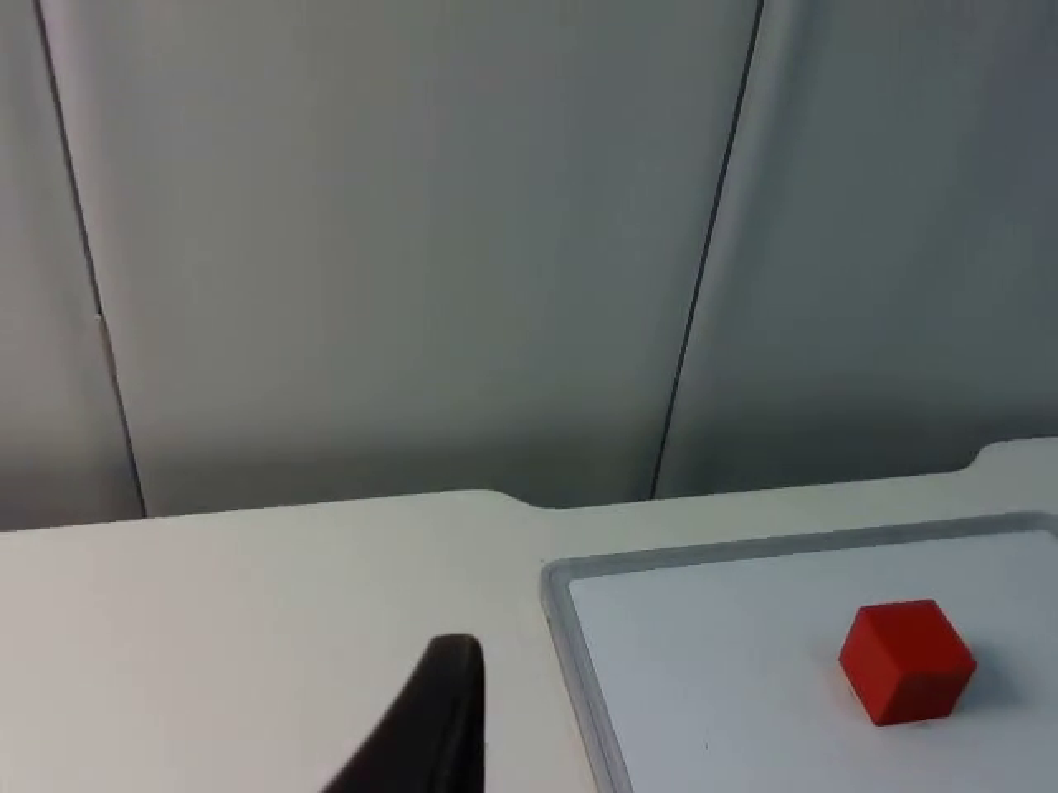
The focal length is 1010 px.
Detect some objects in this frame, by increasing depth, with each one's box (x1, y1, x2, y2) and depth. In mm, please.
1. red cube: [840, 600, 977, 725]; 569 mm
2. white board with gray frame: [542, 514, 1058, 793]; 621 mm

